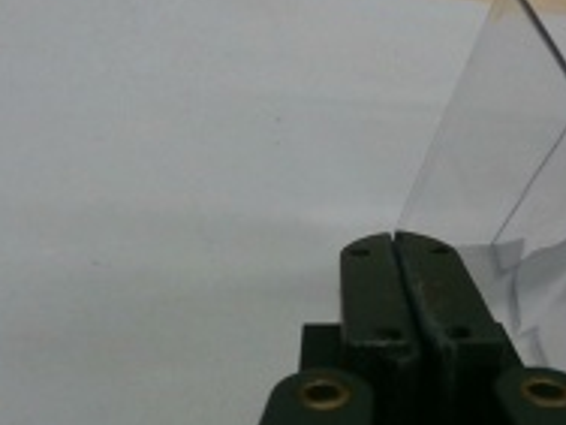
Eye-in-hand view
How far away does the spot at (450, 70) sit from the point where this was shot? 289 mm
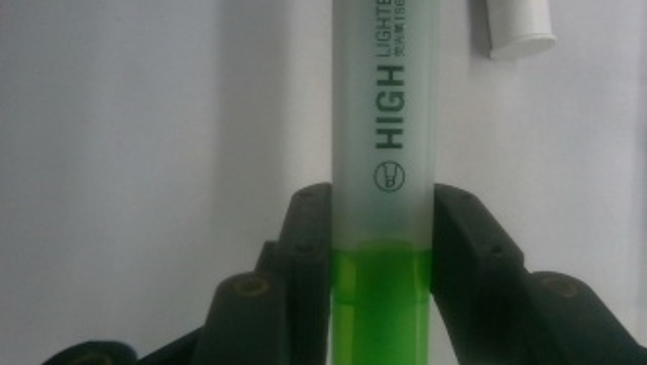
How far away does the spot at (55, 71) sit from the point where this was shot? 137 mm
